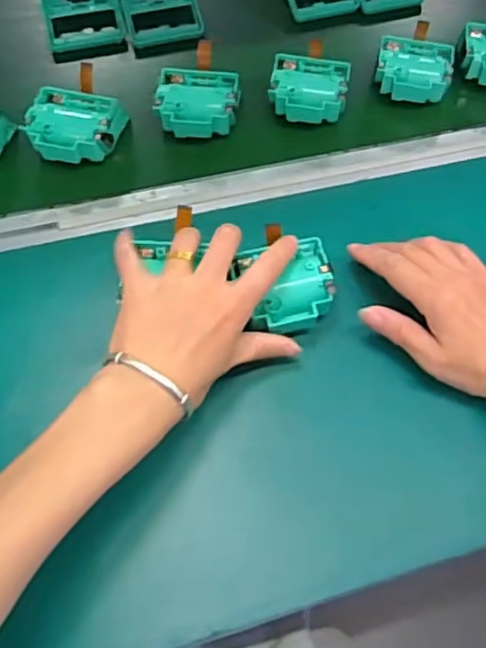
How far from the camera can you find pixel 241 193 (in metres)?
0.55

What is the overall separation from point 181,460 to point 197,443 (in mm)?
15

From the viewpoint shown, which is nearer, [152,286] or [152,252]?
[152,286]

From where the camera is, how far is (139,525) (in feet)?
1.50

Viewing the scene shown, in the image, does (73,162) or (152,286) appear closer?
(152,286)

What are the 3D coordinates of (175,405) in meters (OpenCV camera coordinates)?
(-0.040, 0.046, 0.408)

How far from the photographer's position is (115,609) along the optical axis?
0.44 meters

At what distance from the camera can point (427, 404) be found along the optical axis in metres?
0.48

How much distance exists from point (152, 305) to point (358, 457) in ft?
0.60

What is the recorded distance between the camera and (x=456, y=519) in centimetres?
45.9

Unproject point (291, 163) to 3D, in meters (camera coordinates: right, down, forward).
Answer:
(0.047, -0.154, 0.582)

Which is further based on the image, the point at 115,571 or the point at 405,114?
the point at 405,114

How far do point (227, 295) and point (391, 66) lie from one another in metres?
0.32

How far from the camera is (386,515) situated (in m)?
0.46

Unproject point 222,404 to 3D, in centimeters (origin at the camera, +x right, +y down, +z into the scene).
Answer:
(-1.3, 5.5, 48.2)

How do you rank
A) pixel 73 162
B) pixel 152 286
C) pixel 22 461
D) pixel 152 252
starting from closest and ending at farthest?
pixel 22 461, pixel 152 286, pixel 152 252, pixel 73 162

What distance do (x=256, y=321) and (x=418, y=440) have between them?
0.15 metres

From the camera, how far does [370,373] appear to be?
1.599 ft

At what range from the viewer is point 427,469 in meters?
0.47

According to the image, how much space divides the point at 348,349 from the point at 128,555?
0.20 meters

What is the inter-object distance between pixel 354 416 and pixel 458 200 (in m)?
0.23

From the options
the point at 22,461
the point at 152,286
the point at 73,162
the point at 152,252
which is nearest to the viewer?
the point at 22,461

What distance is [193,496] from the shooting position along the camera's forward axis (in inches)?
18.33
